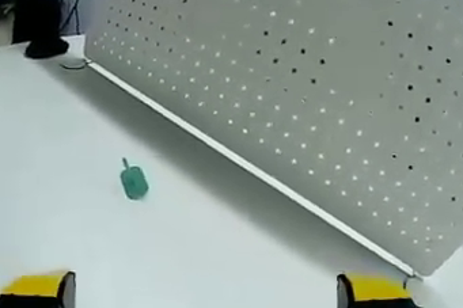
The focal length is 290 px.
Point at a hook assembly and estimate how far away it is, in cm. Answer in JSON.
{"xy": [135, 179], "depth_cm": 29.7}
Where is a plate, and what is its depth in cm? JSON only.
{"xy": [334, 67], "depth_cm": 29.1}
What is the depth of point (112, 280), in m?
0.21
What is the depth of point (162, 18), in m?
0.40
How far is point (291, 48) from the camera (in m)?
0.31
